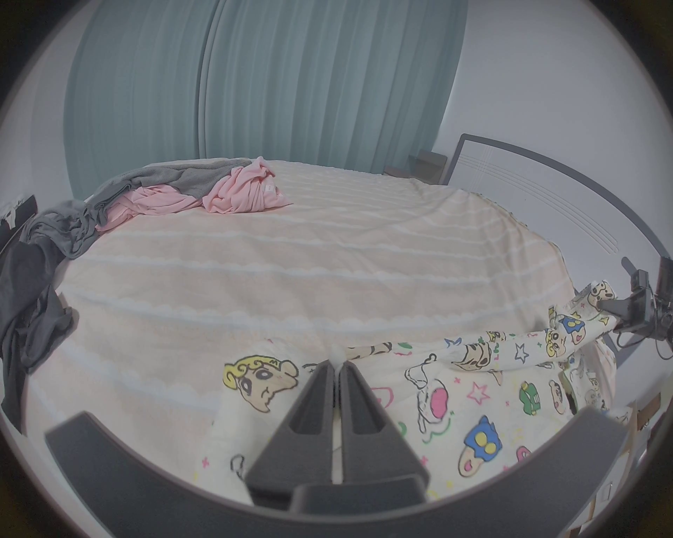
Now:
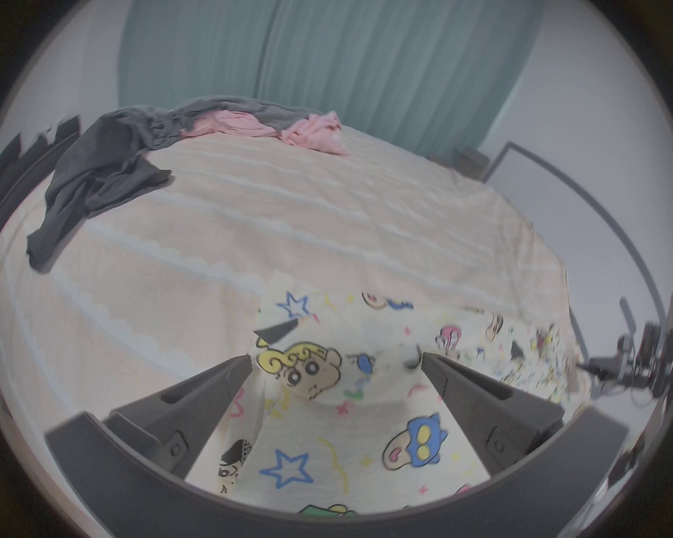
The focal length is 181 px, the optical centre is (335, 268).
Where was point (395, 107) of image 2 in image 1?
[340, 129]
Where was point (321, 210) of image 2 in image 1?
[239, 337]
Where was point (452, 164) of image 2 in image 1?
[411, 171]
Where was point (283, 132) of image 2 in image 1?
[204, 200]
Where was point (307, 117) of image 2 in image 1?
[229, 172]
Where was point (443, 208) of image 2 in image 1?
[416, 240]
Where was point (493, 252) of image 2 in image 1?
[487, 276]
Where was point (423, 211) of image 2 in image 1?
[394, 261]
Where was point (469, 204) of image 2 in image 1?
[442, 218]
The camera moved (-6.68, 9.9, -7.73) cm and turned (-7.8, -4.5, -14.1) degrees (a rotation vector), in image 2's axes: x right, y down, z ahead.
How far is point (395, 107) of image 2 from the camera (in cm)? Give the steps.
Same point in image 1: (340, 129)
Lens distortion: too large to triangulate
Depth: about 97.5 cm
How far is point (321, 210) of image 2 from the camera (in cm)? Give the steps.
Same point in image 1: (239, 337)
Lens distortion: too large to triangulate
Depth: about 23.7 cm
